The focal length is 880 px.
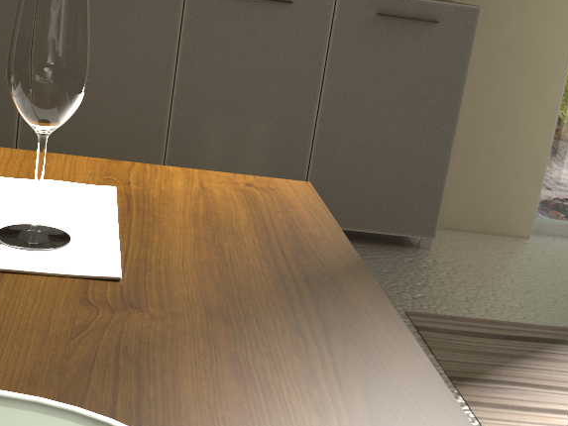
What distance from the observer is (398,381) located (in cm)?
66

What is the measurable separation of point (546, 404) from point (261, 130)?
1.52m

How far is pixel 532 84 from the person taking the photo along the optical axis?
395cm

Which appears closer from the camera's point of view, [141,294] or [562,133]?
[141,294]

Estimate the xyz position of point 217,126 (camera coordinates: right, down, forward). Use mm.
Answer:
(-262, -342, 3446)

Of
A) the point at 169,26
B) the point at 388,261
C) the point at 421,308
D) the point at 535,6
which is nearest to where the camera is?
the point at 421,308

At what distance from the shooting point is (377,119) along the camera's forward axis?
3.53m

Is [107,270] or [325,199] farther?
[325,199]

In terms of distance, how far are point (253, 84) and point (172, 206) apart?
8.10 feet

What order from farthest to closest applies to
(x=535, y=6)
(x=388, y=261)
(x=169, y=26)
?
(x=535, y=6), (x=388, y=261), (x=169, y=26)

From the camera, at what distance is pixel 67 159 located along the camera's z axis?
3.72ft

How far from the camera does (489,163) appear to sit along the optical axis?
13.2 feet

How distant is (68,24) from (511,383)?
214 centimetres

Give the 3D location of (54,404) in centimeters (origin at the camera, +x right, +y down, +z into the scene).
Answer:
(-9, 7, 33)

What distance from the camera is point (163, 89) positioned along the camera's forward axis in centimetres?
337

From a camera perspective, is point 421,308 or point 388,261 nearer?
point 421,308

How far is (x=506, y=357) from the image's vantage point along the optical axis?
9.12 ft

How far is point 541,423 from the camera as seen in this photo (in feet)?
7.86

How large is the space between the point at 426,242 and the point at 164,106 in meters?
1.24

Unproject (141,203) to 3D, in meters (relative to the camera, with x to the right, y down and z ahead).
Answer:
(-0.16, -0.01, 0.99)

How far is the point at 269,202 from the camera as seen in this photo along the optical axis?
3.55 feet

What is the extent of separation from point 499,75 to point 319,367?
3.45m

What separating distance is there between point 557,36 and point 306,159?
50.8 inches
